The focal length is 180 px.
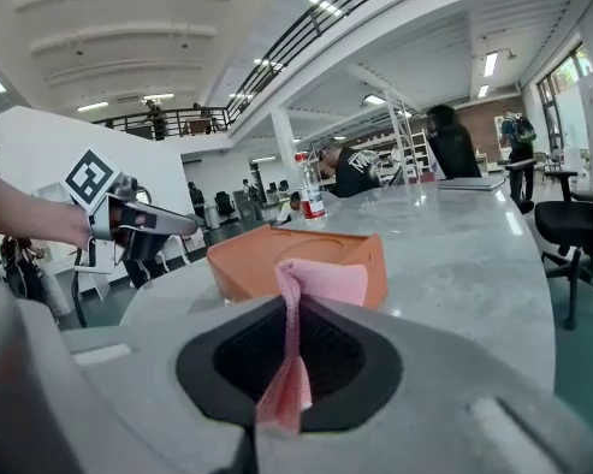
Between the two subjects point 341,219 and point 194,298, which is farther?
point 341,219

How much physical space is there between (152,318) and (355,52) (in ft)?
9.599

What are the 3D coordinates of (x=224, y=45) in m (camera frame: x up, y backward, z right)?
(3.832, -2.314, -1.516)

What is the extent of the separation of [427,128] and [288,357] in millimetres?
1401

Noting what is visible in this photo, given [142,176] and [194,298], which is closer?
[194,298]

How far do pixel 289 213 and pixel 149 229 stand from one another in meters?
2.259

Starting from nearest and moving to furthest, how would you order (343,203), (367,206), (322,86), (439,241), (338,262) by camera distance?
1. (338,262)
2. (439,241)
3. (367,206)
4. (343,203)
5. (322,86)

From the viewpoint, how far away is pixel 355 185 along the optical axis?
119.0 centimetres

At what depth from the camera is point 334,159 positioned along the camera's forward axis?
135.5 centimetres

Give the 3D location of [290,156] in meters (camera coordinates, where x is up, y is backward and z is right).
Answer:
(1.487, -3.170, -0.115)

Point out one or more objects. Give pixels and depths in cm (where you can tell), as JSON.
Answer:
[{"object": "box", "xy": [298, 260]}, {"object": "pink cloth", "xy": [291, 285], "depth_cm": 10.5}]

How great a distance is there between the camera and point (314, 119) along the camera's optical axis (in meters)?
4.136

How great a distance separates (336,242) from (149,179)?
11.831 ft

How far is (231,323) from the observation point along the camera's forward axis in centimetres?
7.8

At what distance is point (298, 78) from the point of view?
224.2 cm

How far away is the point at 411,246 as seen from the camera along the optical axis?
0.962 feet

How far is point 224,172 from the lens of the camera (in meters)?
4.835

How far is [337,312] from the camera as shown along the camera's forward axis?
0.089 metres
